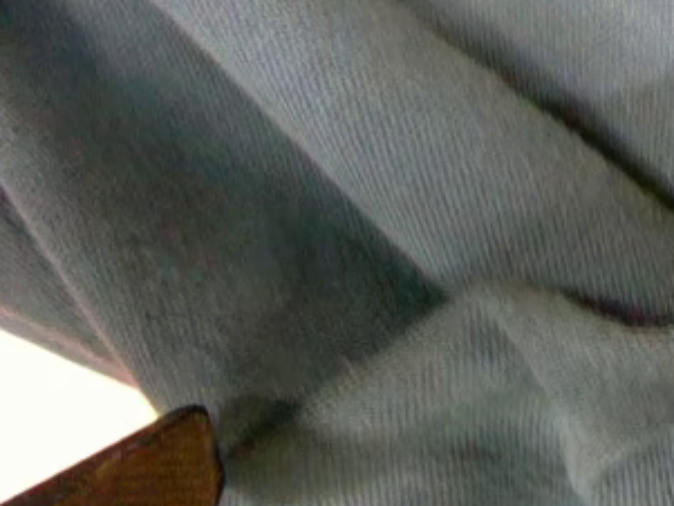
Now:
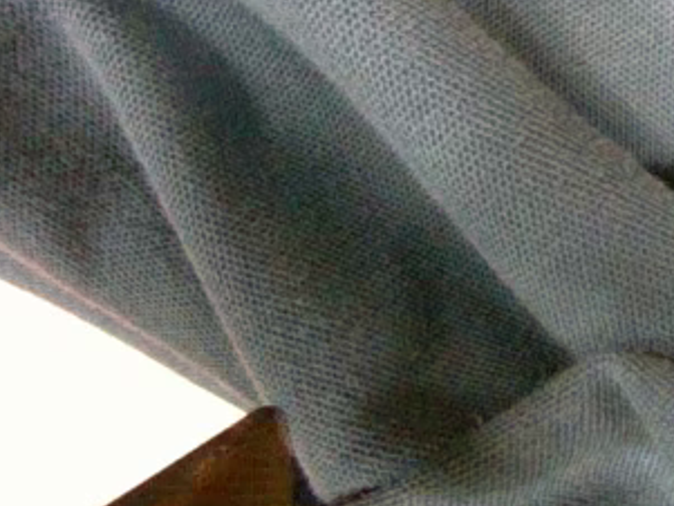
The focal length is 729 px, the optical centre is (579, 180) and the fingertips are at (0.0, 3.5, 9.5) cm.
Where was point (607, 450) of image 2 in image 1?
[485, 384]
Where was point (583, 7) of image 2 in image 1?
out of view
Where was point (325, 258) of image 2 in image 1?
[176, 204]
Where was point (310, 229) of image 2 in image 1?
[156, 173]
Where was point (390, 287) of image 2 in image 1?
[252, 232]
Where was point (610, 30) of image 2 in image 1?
out of view
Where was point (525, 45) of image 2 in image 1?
out of view
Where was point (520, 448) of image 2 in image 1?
[392, 391]
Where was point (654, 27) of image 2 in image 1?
out of view
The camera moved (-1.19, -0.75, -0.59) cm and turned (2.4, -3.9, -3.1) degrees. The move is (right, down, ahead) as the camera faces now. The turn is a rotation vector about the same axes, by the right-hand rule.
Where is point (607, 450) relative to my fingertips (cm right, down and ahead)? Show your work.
Same point in image 1: (485, 384)
Lens distortion: small
Without the rotation = (485, 384) rotated by (-2.4, 3.9, 3.1) degrees = (522, 412)
Disparity in x = 522 - 607 = -85 px
Pixels from centre = 522 - 579 = -57 px
Depth = (focal length · move right - pixels from centre · move ahead) / disparity = (729 · (-1.19) - (-57) · (-0.59)) / (-85) = (-867.51 - 33.63) / (-85) = -901.14 / (-85) = 10.6 cm
Right of the camera = (x - centre x) · depth / focal length = (607 - 579) · 10.6 / 729 = 0.4 cm
Down from the camera = (y - centre y) · depth / focal length = (450 - 180) · 10.6 / 729 = 3.9 cm
Offset = (right, down, depth) - fingertips = (0.4, 3.9, 10.6) - (0.0, 3.5, 9.5) = (0.4, 0.4, 1.1) cm
Between the fingers? maybe
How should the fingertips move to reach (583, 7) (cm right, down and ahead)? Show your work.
Same point in image 1: out of view, so can't triangulate
Depth by eye ≈ 12.2 cm
Right of the camera = (x - centre x) · depth / focal length = (583 - 579) · 12.2 / 729 = 0.1 cm
Down from the camera = (y - centre y) · depth / focal length = (7 - 180) · 12.2 / 729 = -2.9 cm
Offset = (right, down, depth) - fingertips = (0.1, -2.9, 12.2) - (0.0, 3.5, 9.5) = (0.1, -6.4, 2.7) cm
Between the fingers? no
